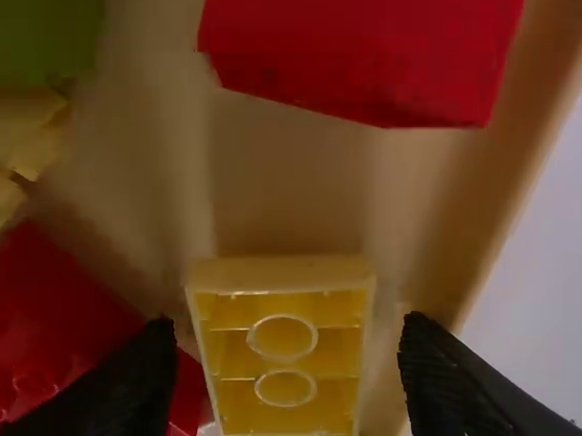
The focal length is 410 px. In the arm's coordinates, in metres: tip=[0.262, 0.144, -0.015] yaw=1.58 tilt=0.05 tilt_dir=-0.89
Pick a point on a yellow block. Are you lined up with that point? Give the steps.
Yellow block: at (284, 341)
Where the gripper would land: (289, 337)
Error right in the image: about -0.001 m
Error up in the image: about 0.001 m
Image right, in the arm's axes = (cos(yaw), sin(yaw)) = (cos(1.58), sin(1.58)) = (-0.009, 1.000)
Image up, in the arm's axes = (-sin(yaw), cos(yaw)) = (-1.000, -0.009)
Move = error right * image right + error up * image up = -0.001 * (-0.009, 1.000) + 0.001 * (-1.000, -0.009) = (-0.001, -0.001) m
New position = tip + move = (0.262, 0.144) + (-0.001, -0.001) = (0.261, 0.143) m
Length of the move = sqrt((-0.001)^2 + (-0.001)^2) = 0.001 m
Lined up (within 0.02 m)? 0.001 < 0.02, so yes
